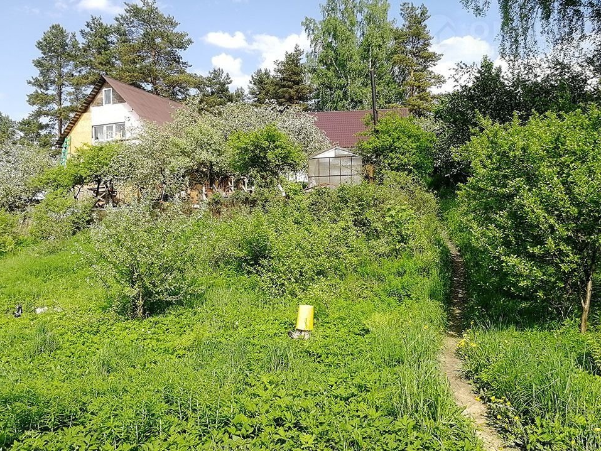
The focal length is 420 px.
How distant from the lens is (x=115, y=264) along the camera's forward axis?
6.88 metres

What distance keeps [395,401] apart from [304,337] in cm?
200

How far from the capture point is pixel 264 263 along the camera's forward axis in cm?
831

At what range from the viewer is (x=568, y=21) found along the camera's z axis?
10.4 m

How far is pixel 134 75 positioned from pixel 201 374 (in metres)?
32.6

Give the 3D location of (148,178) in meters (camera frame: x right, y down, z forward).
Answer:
(-5.27, -1.62, 14.61)

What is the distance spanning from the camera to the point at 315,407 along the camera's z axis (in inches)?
153

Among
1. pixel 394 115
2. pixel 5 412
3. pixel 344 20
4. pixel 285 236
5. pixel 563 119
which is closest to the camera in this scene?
pixel 5 412

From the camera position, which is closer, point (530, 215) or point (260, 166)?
point (530, 215)

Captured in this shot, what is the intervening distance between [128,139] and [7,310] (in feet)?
35.0

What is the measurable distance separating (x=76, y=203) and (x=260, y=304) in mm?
9125

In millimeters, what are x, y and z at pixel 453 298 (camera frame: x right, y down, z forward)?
(2935, 1401, 8073)

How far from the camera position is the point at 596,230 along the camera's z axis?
5.19 m

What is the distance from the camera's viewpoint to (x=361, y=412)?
3.77m

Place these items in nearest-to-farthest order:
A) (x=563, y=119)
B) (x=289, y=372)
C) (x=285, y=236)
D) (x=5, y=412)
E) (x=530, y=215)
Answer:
1. (x=5, y=412)
2. (x=289, y=372)
3. (x=530, y=215)
4. (x=285, y=236)
5. (x=563, y=119)

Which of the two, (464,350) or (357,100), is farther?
(357,100)

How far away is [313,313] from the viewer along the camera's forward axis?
6051 mm

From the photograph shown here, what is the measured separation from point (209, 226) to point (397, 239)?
5.09m

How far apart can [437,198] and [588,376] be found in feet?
43.9

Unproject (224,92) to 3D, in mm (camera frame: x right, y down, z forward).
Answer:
(-6400, -11244, 35495)

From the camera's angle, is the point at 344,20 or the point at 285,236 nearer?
the point at 285,236

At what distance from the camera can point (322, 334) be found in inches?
230

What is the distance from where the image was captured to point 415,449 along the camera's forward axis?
132 inches
